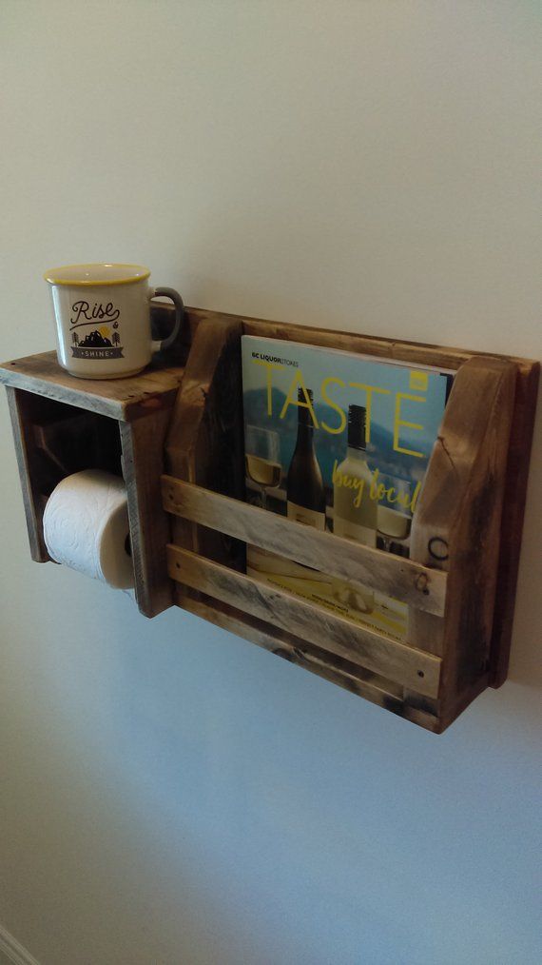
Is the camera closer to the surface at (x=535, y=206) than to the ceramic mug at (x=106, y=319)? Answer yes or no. yes
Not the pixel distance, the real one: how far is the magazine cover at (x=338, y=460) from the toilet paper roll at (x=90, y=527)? approx. 24.8 centimeters
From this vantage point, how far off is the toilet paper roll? approx. 121.2 centimeters
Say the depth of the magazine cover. approx. 112.2 centimeters
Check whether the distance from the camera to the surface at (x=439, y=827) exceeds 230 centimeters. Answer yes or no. no
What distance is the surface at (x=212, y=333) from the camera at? approx. 117.4 centimeters
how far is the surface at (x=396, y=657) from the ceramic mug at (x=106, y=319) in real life approx. 39.1 centimeters
